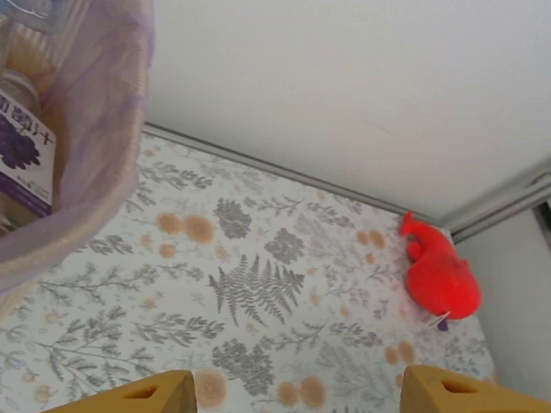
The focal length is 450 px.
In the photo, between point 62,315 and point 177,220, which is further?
point 177,220

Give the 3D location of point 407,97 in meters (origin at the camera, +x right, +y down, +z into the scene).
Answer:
(0.201, -0.165, 0.679)

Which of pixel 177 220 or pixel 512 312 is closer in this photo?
pixel 177 220

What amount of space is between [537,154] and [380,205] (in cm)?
32.6

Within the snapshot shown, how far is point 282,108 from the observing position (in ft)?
2.181

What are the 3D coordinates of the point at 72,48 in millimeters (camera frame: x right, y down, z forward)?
(-117, -91, 264)

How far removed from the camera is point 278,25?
542 millimetres

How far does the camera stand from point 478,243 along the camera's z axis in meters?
1.043

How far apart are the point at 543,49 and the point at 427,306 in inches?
16.73

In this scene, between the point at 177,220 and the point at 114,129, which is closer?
the point at 114,129

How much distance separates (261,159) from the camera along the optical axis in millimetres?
769

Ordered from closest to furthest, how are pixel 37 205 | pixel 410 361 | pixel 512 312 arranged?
pixel 37 205 < pixel 410 361 < pixel 512 312

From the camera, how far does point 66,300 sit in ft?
1.435

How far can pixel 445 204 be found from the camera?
996mm

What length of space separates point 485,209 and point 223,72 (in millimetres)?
675

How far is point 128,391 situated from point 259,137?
650 mm

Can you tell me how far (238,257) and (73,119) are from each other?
0.350 m

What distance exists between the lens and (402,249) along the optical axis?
833 millimetres

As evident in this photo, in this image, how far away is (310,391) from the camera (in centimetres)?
55.4

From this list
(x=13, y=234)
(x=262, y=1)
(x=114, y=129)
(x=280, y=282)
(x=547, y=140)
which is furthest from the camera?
(x=547, y=140)

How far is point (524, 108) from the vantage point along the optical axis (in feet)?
2.421

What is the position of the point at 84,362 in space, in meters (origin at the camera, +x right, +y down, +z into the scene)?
(-0.178, 0.146, 0.419)

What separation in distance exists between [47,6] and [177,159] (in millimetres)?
372
